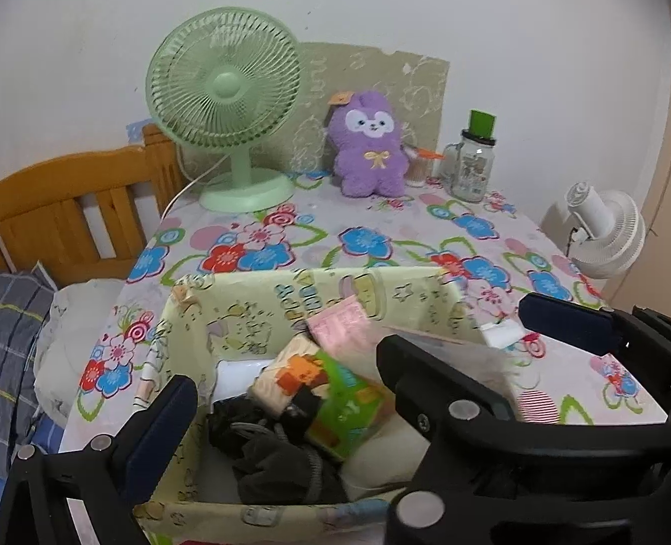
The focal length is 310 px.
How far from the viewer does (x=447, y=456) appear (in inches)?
1.95

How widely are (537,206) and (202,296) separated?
93.4cm

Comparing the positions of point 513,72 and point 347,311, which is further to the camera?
point 513,72

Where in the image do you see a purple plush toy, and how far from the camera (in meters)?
(371,146), 0.507 meters

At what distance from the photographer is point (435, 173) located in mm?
653

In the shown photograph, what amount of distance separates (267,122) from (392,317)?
0.32 metres

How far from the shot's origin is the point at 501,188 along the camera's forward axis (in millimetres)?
724

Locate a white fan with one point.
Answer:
[604, 231]

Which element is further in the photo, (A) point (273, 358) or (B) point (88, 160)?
(B) point (88, 160)

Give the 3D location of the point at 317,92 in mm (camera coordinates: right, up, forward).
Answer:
(-32, 361, 540)

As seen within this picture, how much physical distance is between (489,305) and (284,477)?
299 mm

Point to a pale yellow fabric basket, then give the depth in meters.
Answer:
(268,307), 0.209 meters

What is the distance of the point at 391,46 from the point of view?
493 millimetres

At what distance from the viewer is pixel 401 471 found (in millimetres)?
122

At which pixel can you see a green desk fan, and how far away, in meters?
(228, 106), 0.337 meters

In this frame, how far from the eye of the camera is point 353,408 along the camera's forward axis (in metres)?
0.17

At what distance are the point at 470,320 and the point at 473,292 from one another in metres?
0.19

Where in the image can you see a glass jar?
(471, 161)

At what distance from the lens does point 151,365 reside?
13.5 cm

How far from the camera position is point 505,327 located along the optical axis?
0.936 feet

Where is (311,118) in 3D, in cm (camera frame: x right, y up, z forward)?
(-4.6, 31.5, 57.3)

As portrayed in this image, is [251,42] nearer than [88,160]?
Yes
